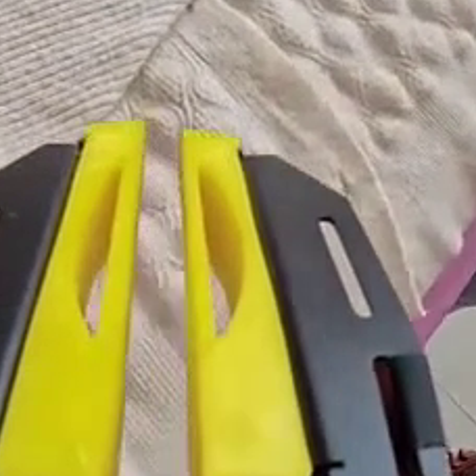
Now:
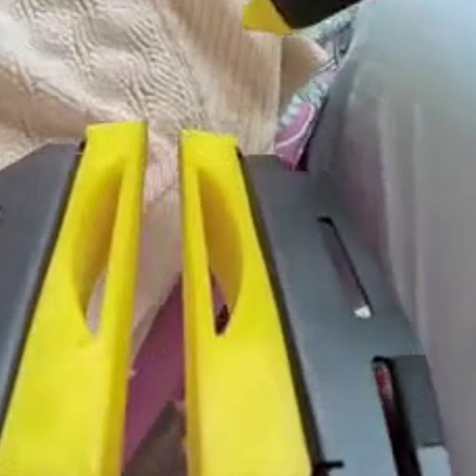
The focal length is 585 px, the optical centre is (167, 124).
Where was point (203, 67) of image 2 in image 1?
out of view
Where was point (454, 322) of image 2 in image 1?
out of view
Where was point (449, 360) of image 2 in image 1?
out of view
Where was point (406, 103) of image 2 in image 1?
out of view
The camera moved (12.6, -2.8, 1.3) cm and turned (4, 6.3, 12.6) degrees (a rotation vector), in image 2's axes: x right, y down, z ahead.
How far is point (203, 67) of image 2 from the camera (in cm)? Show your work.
In image 1: out of view, so can't triangulate
Depth by eye ≈ 29.8 cm
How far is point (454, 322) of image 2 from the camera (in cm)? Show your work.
In image 1: out of view, so can't triangulate
Depth by eye ≈ 24.0 cm
